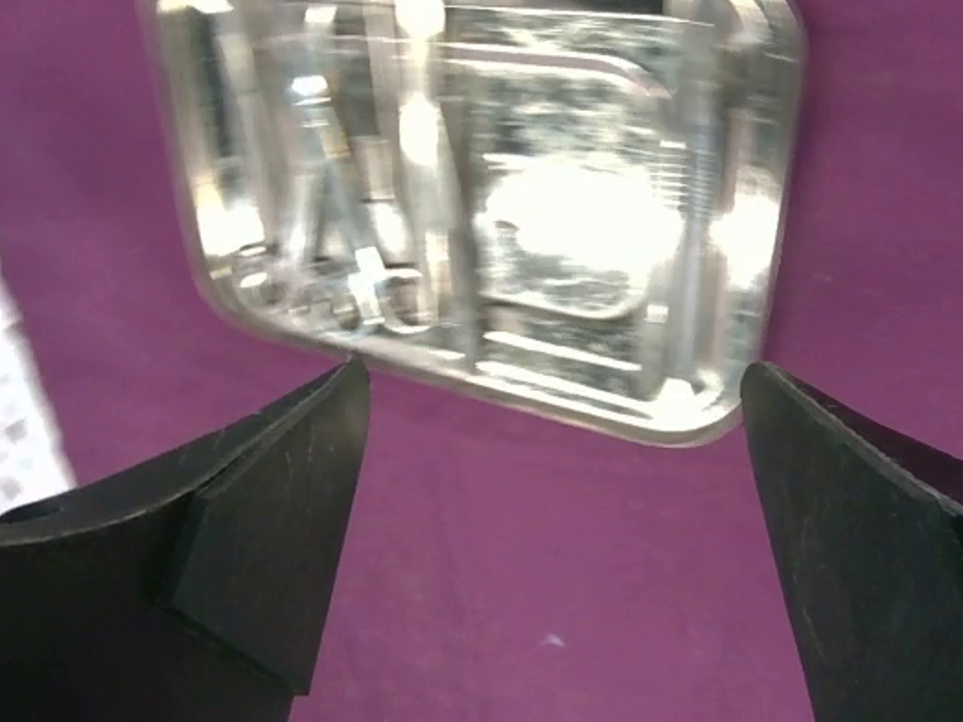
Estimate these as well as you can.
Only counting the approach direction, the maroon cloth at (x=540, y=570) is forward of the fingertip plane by 1 in.
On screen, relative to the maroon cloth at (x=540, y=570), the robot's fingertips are higher.
